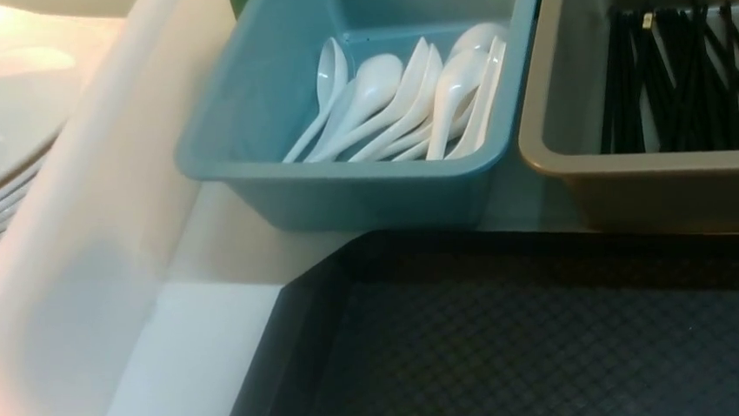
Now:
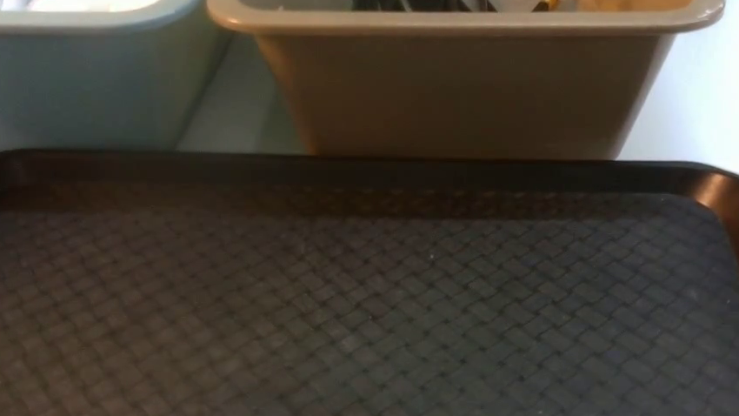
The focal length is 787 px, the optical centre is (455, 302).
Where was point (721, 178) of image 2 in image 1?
out of view
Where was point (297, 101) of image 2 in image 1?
[582, 201]
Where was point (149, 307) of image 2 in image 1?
[489, 370]
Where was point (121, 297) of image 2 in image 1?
[468, 361]
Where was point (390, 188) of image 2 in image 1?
[653, 259]
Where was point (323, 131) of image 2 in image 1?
[600, 216]
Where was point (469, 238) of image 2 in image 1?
[719, 310]
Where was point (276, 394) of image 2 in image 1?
out of view
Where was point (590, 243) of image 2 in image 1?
out of view
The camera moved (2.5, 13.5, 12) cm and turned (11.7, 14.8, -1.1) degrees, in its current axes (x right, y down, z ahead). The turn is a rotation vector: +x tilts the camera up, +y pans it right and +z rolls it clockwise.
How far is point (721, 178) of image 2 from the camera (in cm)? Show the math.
Match in image 1: out of view, so can't triangulate
Depth by eye ≈ 37.9 cm
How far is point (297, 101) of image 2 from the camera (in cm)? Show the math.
Match in image 1: (582, 201)
Lens distortion: small
Without the rotation = (582, 201) rotated by (-11.7, -14.8, 1.1) degrees = (377, 364)
Disparity in y = 364 - 101 = 263 px
Pixels from centre = 364 - 302 = 62 px
Depth = (focal length · move down - pixels from centre · move ahead) / disparity = (787 · 13.5 - 62 · 12) / 263 = (10624.5 - 744) / 263 = 9880.5 / 263 = 37.6 cm
